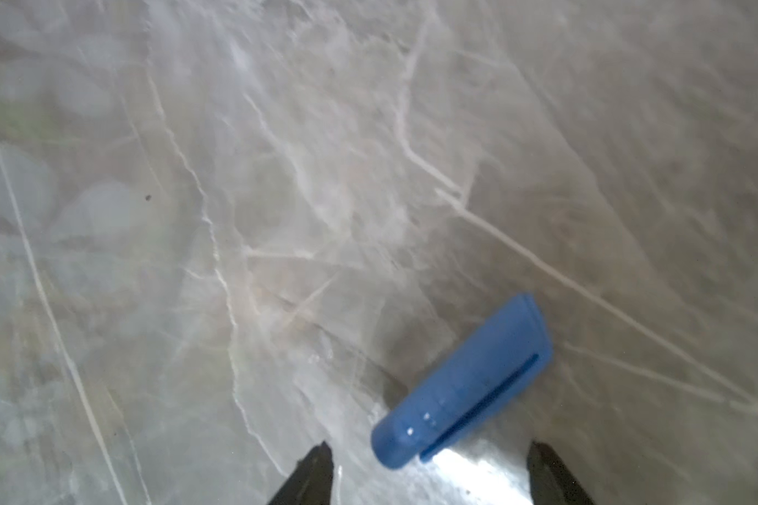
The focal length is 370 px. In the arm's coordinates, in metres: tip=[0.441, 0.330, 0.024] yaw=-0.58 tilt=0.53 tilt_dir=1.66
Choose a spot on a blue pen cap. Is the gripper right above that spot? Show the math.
Blue pen cap: at (507, 351)
Going straight down, the gripper lands at: (436, 454)
Gap right in the image ≈ 0.018 m
Gap up in the image ≈ 0.029 m
Image right, in the arm's axes = (cos(yaw), sin(yaw)) = (cos(-0.58), sin(-0.58)) = (0.836, -0.548)
Image up, in the arm's axes = (-sin(yaw), cos(yaw)) = (0.548, 0.836)
Move = gap right × image right + gap up × image up = 0.018 × (0.836, -0.548) + 0.029 × (0.548, 0.836) = (0.031, 0.014) m
Goal = tip + move = (0.441, 0.330) + (0.031, 0.014) = (0.472, 0.344) m
Distance to move = √(0.031² + 0.014²) = 0.034 m
Lined up (within 0.02 m)? 0.034 ≥ 0.02, so no
